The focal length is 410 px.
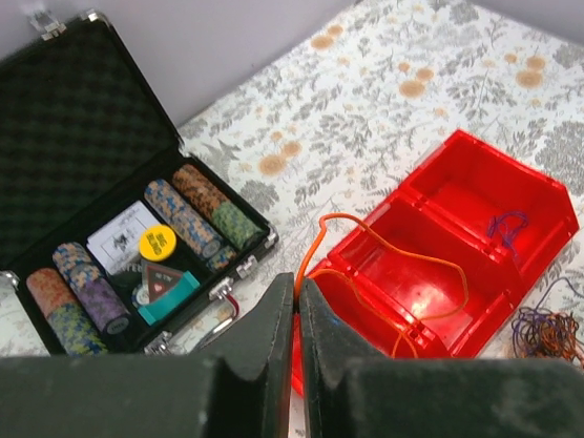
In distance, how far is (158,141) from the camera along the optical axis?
59.9 cm

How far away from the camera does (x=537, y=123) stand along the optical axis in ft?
1.961

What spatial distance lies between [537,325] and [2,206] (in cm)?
63.3

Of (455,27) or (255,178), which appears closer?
(255,178)

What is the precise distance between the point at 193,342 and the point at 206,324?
2.7 cm

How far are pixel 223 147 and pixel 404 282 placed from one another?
1.153 ft

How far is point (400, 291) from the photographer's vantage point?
0.491 m

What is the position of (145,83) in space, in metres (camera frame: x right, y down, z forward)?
(-0.189, -0.174, 0.539)

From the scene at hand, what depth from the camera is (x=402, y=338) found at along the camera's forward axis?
39.9 centimetres

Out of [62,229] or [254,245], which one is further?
[62,229]

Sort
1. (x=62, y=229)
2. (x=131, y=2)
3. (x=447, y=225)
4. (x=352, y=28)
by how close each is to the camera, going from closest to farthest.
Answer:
(x=447, y=225) < (x=131, y=2) < (x=62, y=229) < (x=352, y=28)

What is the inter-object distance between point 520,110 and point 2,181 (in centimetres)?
71.0

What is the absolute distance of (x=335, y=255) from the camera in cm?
44.4

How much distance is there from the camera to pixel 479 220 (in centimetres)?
52.4

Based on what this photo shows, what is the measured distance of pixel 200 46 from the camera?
63.7 cm

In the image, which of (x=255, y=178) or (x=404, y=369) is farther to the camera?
(x=255, y=178)

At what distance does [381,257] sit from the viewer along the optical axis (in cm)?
51.7

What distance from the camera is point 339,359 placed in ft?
0.248

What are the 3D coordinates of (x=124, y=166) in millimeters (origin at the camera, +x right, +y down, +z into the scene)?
(-235, -73, 584)

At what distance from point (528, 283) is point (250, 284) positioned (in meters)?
0.325

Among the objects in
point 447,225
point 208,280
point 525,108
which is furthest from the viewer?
point 525,108

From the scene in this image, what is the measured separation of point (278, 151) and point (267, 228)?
161 mm

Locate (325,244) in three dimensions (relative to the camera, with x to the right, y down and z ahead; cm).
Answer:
(4.4, 3.4, 54.3)
